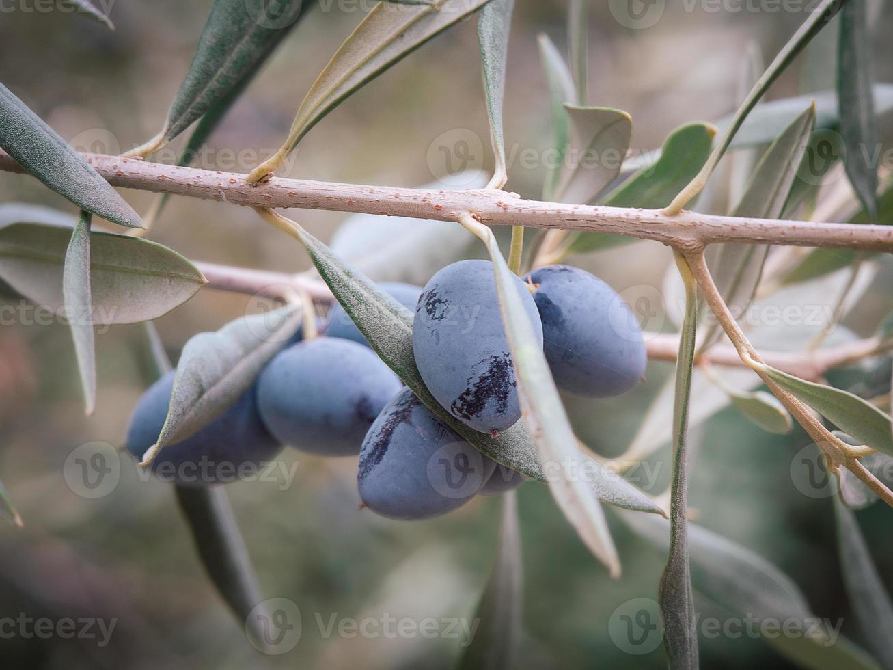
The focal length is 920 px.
- For the spot at column 582, row 178 and the blue-gray olive at column 468, row 345, whose distance to the camera is larger?
1. the spot at column 582, row 178 2. the blue-gray olive at column 468, row 345
- 1. the spot at column 582, row 178
- Distance from the cluster of olives at column 387, row 411 to the blue-gray olive at column 468, row 345?
- 0.019 m
- What distance is the olive leaf at column 401, row 360 from the camera at?
1. 0.056 m 2. 0.028 m 3. 0.112 m
- 3. 0.112 m
- Judging from the image, how far is the olive leaf at column 401, row 360 from the spot at column 116, row 249?
1. 0.043 m 2. 0.063 m
- 1. 0.043 m
- What's the depth to the cluster of olives at column 387, row 411?
1. 0.120 m 2. 0.207 m
- 1. 0.120 m
- The spot at column 116, row 249 is how far from the camera?
1. 0.233 m 2. 0.034 m 3. 0.065 m 4. 0.123 m
- 4. 0.123 m
- How far does the spot at column 382, row 45 lie from the point of view of this shot?
1. 0.191 m 2. 0.075 m 3. 0.120 m
- 3. 0.120 m
- Calculate the distance from the spot at column 496, row 412 to the spot at column 582, row 178.
1. 0.038 m 2. 0.059 m 3. 0.142 m 4. 0.092 m
- 2. 0.059 m
